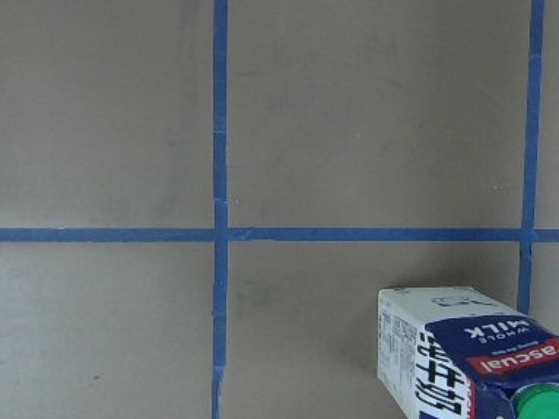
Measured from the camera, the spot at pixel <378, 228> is 51.9 centimeters away.
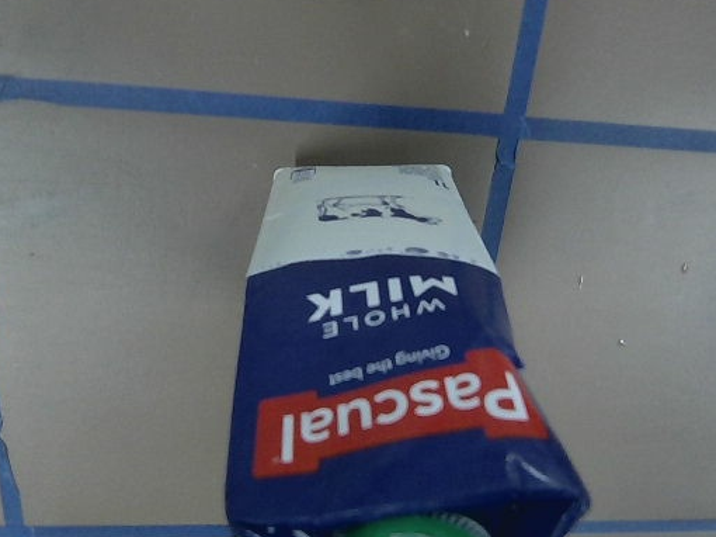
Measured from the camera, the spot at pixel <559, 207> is 31.4 centimeters away.
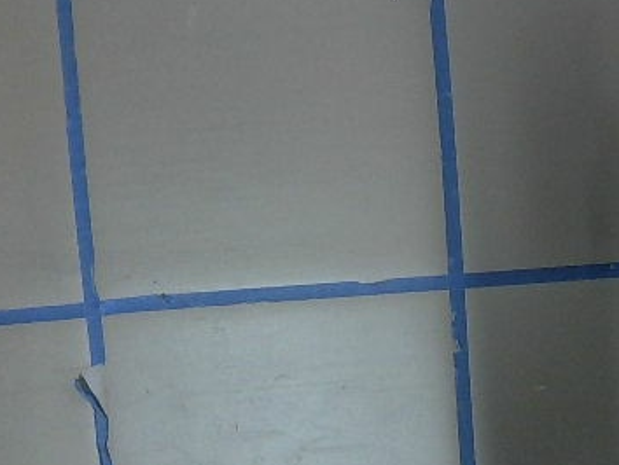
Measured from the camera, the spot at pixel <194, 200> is 54.5 centimeters away.
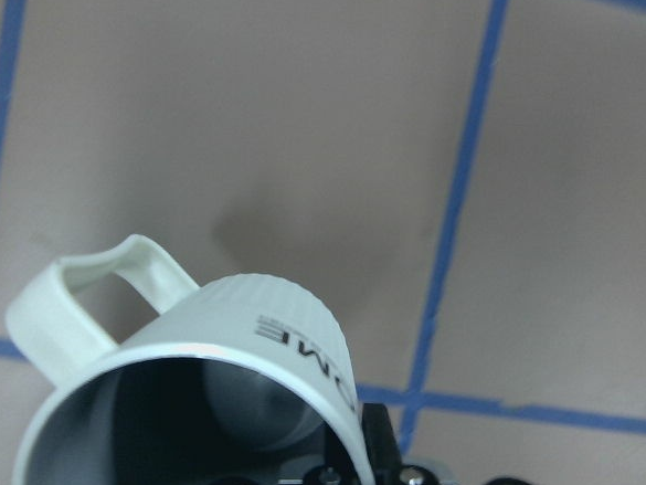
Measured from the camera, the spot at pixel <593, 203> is 29.6 centimeters away.
